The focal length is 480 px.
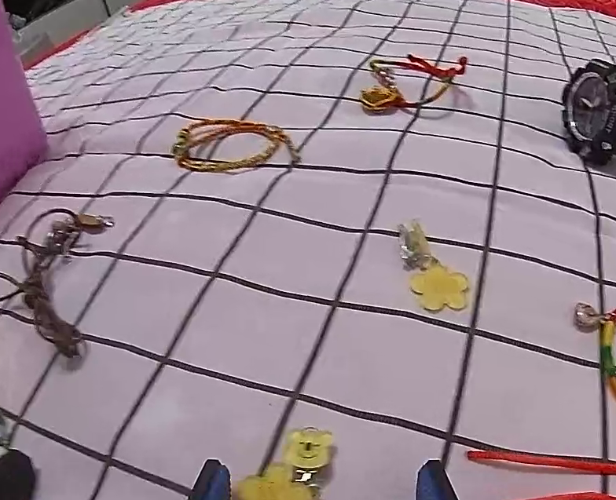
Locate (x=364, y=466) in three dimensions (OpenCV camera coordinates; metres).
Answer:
(0.015, 0.057, 0.119)

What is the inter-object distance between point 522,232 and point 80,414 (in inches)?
6.96

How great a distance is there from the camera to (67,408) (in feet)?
0.472

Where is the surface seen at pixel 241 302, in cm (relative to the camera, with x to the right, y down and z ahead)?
(-2.3, 1.8, 16.9)

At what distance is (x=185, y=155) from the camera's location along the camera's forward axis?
0.810ft

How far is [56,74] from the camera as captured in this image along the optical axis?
0.468 meters

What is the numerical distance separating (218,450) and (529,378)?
0.096 meters

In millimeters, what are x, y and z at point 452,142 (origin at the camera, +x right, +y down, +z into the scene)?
(71, -57, 233)

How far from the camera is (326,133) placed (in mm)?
250

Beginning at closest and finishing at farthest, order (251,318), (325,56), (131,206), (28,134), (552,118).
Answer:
(251,318) → (131,206) → (552,118) → (28,134) → (325,56)

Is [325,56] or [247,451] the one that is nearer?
[247,451]

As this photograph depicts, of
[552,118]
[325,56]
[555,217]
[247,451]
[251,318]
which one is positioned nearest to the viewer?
[247,451]

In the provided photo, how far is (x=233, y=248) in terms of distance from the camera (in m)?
0.189

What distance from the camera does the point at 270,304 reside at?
0.547 ft

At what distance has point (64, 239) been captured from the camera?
210 millimetres

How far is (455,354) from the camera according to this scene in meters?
0.142

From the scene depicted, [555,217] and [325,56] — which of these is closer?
[555,217]

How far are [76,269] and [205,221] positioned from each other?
6.1 cm

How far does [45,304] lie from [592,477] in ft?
0.650

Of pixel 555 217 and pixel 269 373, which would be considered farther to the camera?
pixel 555 217

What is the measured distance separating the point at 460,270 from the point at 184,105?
21.3cm

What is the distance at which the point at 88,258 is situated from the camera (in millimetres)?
198

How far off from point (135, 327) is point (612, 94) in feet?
0.773
